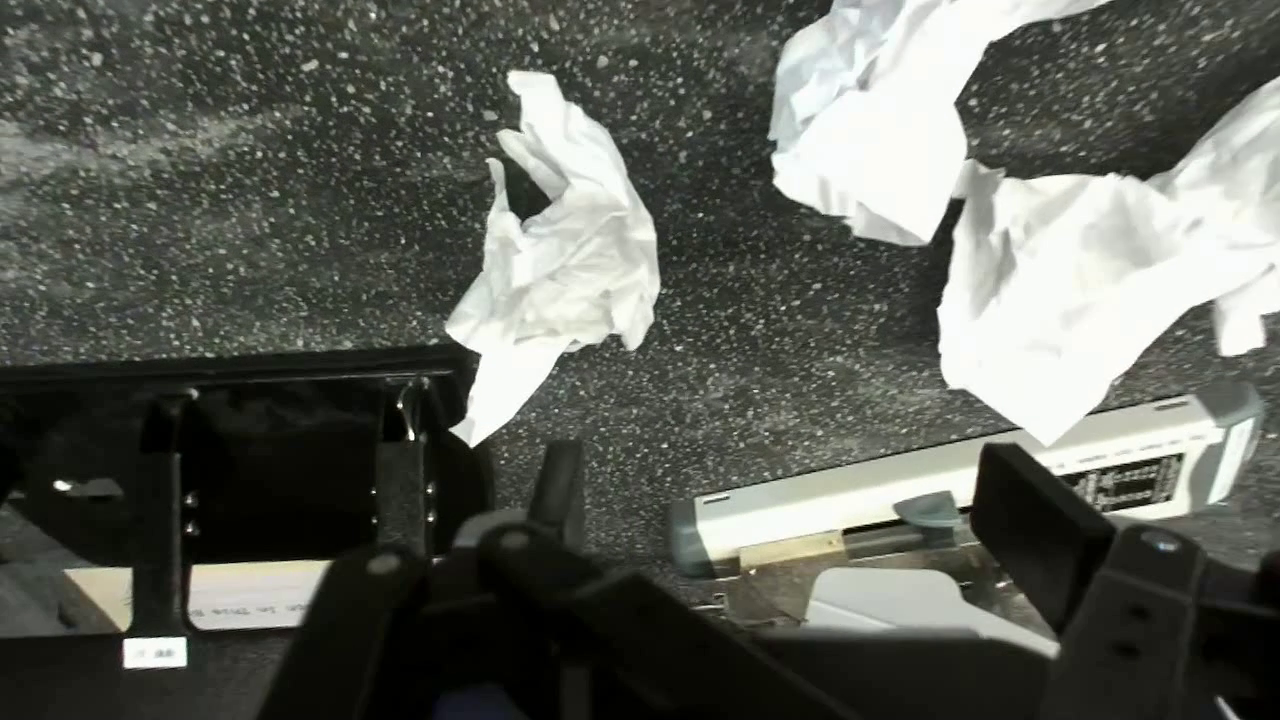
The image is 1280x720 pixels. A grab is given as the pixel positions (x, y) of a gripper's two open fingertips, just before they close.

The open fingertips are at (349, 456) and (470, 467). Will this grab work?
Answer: Yes

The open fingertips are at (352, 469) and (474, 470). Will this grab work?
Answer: Yes

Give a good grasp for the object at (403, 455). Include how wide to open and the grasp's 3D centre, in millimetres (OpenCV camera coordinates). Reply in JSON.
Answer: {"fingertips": [[359, 461], [455, 454]], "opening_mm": 44, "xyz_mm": [-107, 42, 333]}

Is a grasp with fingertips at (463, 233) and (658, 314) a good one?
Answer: Yes

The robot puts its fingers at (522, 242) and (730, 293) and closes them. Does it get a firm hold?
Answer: No

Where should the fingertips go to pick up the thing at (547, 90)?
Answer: [[458, 242], [671, 306]]

